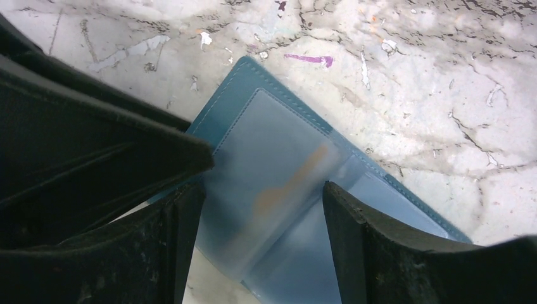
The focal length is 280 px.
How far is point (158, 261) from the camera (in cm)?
9.4
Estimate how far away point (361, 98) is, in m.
0.15
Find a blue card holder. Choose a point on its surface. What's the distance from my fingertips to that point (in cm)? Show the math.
Where the fingertips would meet: at (260, 188), depth ≈ 14.9 cm
Blue card holder: at (280, 151), depth ≈ 14.6 cm
Ahead = object depth - fingertip depth = 14.6 - 14.9 = -0.3 cm
Right of the fingertips ≈ 1.1 cm
Down from the fingertips ≈ -2.0 cm
Total distance = √(ahead² + right² + down²) = √((-0.3)² + 1.1² + (-2.0)²) = 2.3 cm
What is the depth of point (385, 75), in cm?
14.6
